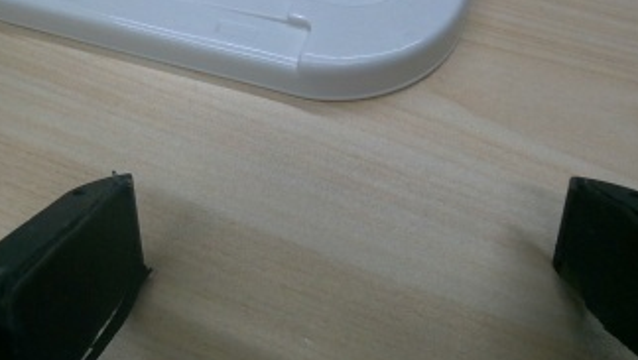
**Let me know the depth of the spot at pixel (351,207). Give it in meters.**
~0.104 m

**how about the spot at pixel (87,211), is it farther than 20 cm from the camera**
no

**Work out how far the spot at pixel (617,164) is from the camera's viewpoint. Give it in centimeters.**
~11.0 cm

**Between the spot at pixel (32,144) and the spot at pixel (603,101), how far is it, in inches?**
~6.1 in

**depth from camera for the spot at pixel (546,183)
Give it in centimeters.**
~10.7 cm

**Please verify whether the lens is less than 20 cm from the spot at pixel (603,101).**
yes

